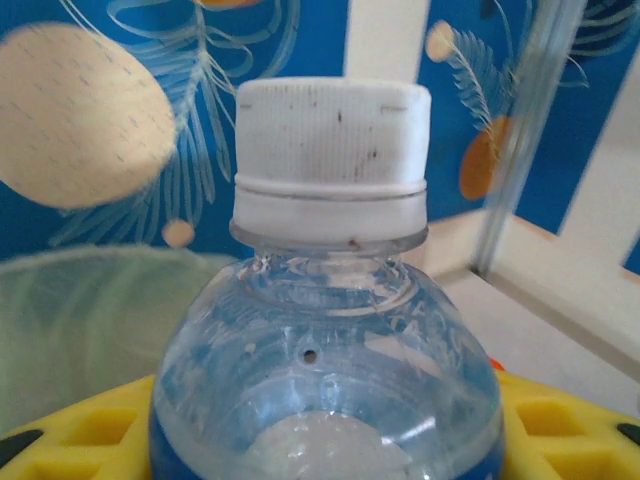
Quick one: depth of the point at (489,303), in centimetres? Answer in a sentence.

The depth of the point at (489,303) is 74.4 centimetres.

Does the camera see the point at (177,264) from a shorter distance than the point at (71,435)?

No.

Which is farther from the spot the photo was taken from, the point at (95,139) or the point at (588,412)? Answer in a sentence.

Of the two, the point at (95,139) and the point at (588,412), the farther is the point at (95,139).

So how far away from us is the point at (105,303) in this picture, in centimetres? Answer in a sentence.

The z-distance from the camera to the point at (105,303) is 33.0 centimetres.

